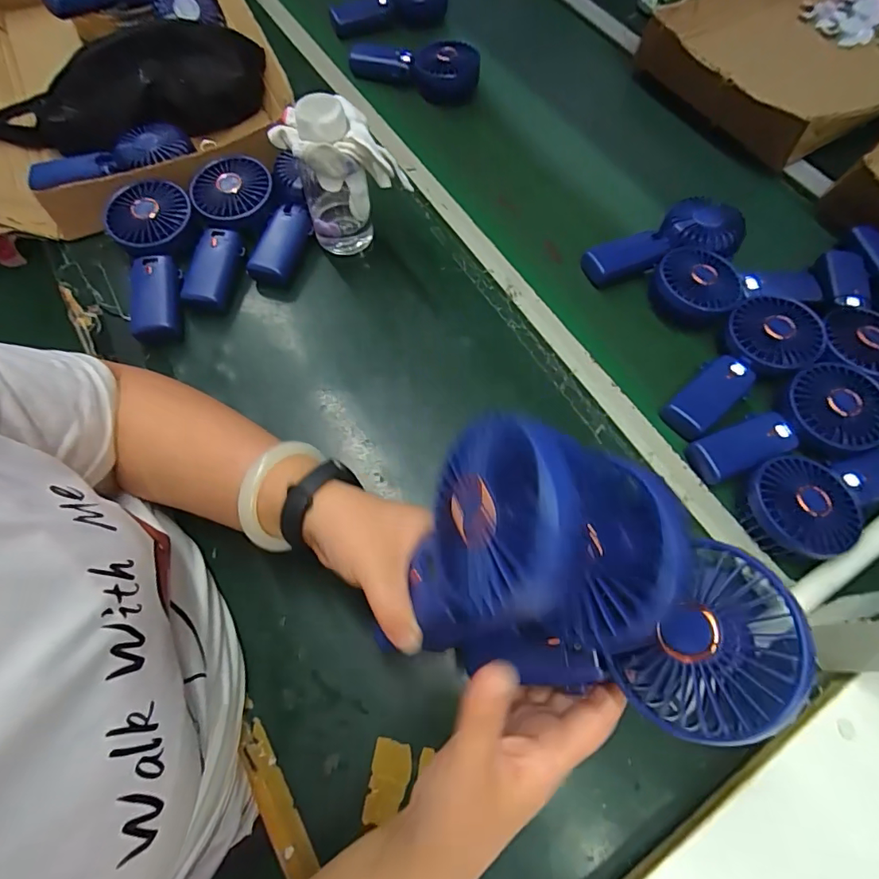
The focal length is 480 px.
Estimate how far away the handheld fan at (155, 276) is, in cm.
49.7
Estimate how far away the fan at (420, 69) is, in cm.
68.1
